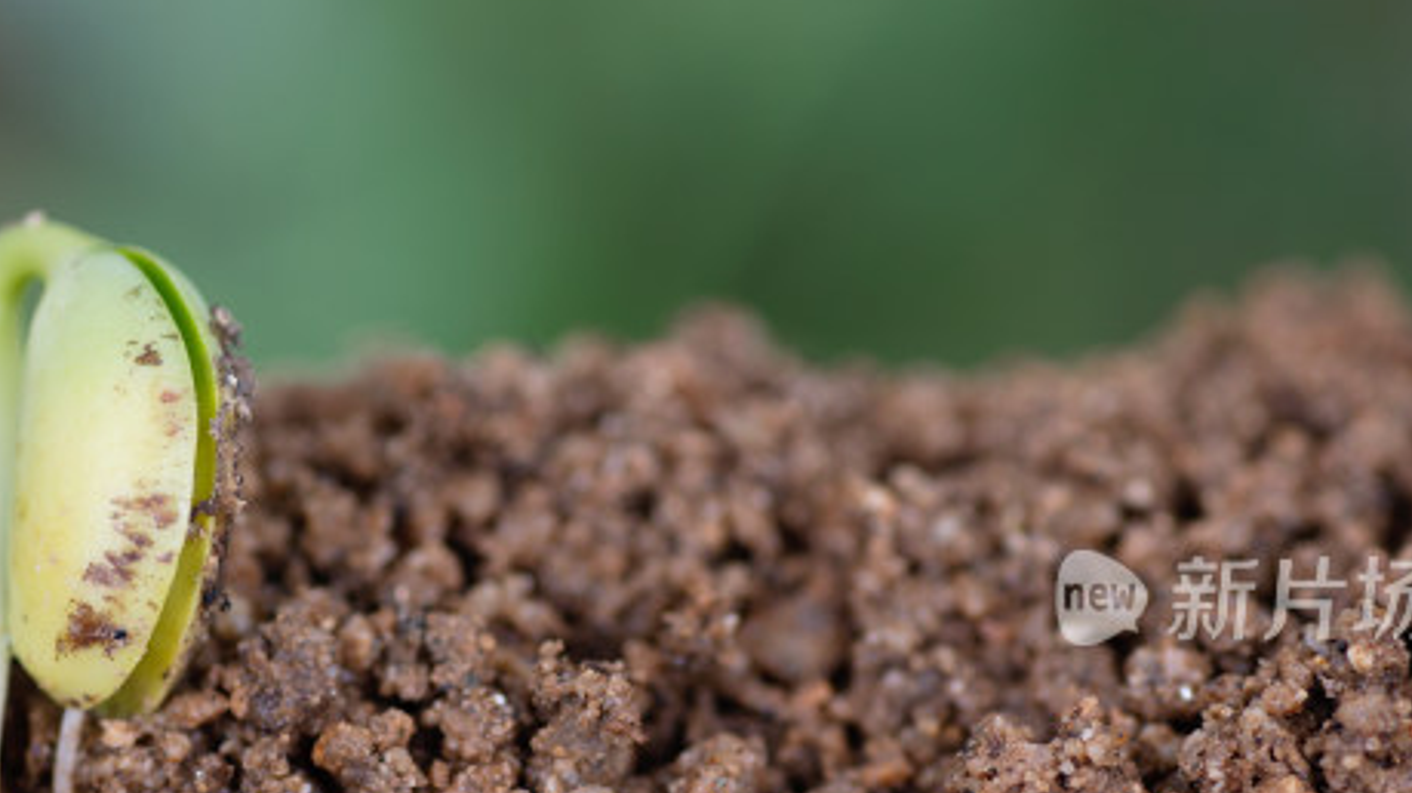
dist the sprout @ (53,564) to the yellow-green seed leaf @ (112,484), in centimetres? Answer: 0.4 cm
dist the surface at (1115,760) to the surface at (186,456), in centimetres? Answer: 3.8 cm
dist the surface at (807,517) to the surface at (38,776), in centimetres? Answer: 3.6 cm
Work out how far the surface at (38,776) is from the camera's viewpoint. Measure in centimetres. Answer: 12.1 cm
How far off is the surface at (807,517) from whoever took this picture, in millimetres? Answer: 132 mm
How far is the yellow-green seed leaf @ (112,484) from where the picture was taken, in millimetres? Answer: 110 mm
